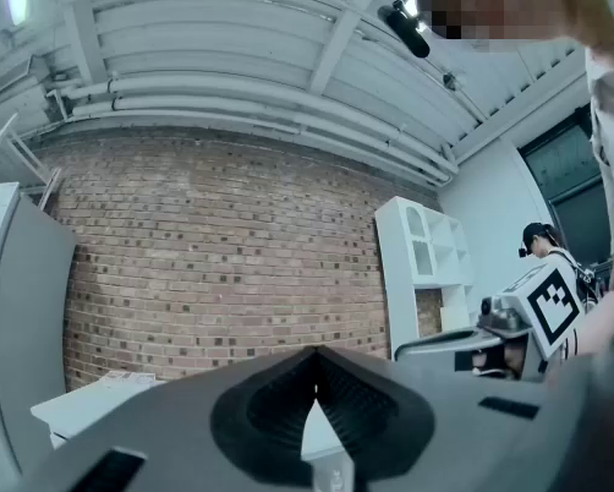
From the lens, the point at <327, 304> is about 1.16 m away.
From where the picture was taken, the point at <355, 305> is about 1.22 m away.
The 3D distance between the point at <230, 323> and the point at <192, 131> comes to 1.51 m.
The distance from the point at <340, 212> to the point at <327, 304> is 0.73 m.
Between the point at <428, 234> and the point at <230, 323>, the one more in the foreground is the point at <230, 323>.
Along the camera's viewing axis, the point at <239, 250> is 1.09 m out.
